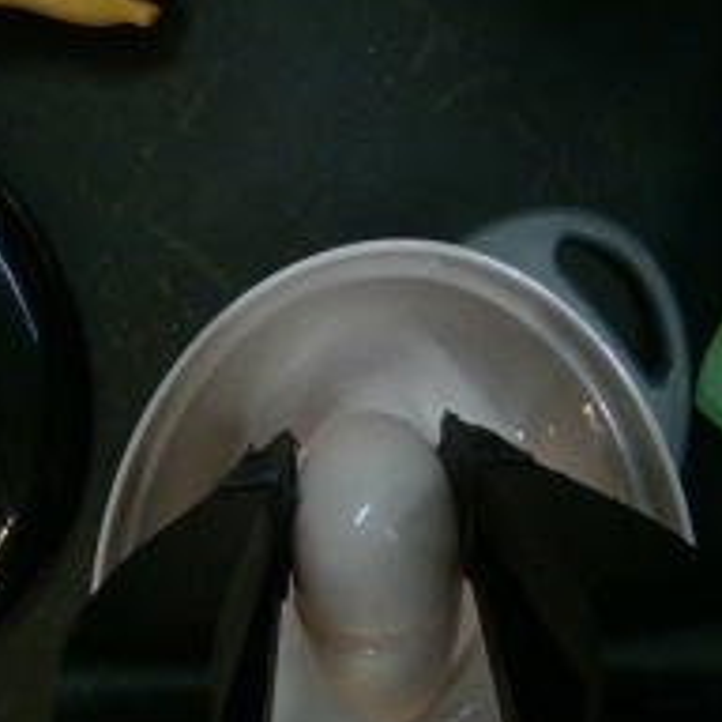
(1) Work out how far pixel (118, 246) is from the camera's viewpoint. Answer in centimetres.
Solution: 15.0 centimeters
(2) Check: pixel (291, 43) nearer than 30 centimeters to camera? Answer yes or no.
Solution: yes
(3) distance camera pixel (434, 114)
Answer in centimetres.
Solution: 15.5 centimeters
